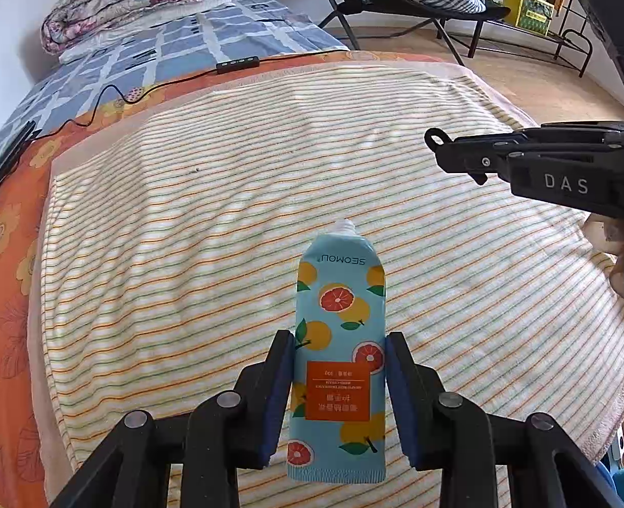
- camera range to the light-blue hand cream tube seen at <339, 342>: 4 inches
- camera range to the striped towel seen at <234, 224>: 9 inches
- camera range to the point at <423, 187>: 10 inches
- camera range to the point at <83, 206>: 10 inches
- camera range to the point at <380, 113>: 12 inches
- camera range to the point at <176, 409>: 6 inches
